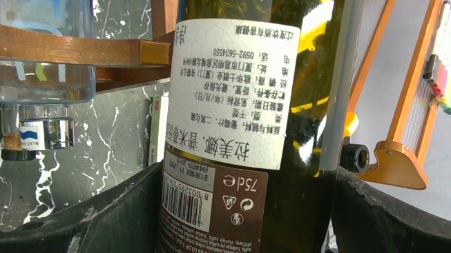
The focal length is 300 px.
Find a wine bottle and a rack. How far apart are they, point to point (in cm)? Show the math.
Wine bottle: at (253, 147), depth: about 9.3 cm
Rack: at (130, 62), depth: about 17.8 cm
Difference in the image plane: about 8.5 cm
Depth difference = 17.8 - 9.3 = 8.5 cm
Total distance = sqrt(difference in the image plane^2 + depth difference^2) = sqrt(8.5^2 + 8.5^2) = 12.0 cm
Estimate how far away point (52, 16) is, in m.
0.196
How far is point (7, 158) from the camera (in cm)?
29.4
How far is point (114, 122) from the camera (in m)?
0.416
